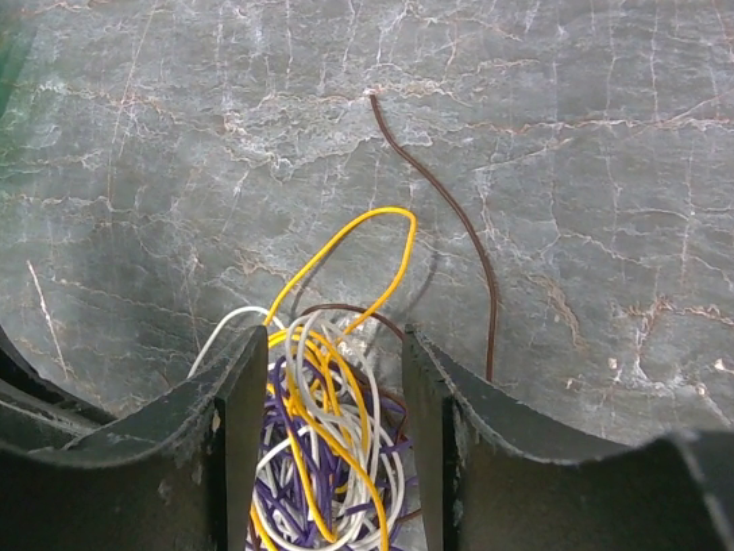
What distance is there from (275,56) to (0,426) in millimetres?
180

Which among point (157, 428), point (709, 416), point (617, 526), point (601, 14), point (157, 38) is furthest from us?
point (157, 38)

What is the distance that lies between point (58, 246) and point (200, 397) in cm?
21.3

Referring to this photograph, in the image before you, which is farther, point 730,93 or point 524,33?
point 524,33

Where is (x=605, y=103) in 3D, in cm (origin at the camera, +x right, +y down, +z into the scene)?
(8.6, -6.2, 19.4)

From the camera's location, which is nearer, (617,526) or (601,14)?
(617,526)

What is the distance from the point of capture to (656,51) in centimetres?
19.1

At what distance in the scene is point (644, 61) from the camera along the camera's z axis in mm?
192

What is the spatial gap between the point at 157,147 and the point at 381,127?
0.366 ft

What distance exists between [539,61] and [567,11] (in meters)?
0.021

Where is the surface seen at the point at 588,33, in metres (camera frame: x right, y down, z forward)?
(0.082, -0.090, 0.198)

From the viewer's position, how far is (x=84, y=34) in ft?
0.885

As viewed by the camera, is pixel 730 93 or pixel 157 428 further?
pixel 730 93

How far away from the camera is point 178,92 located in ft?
0.814

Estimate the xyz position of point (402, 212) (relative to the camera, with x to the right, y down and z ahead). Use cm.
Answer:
(1.4, -2.5, 21.1)

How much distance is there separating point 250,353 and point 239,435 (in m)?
0.022

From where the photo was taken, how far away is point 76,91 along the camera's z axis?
0.877 feet

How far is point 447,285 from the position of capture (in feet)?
0.666

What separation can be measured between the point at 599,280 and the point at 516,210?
38 millimetres

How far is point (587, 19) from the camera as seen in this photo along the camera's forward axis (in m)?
0.199

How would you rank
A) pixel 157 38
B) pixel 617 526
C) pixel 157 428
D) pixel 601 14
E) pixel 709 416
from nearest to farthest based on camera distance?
pixel 617 526
pixel 157 428
pixel 709 416
pixel 601 14
pixel 157 38

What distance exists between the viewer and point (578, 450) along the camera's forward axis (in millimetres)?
68

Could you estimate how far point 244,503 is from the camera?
0.110m
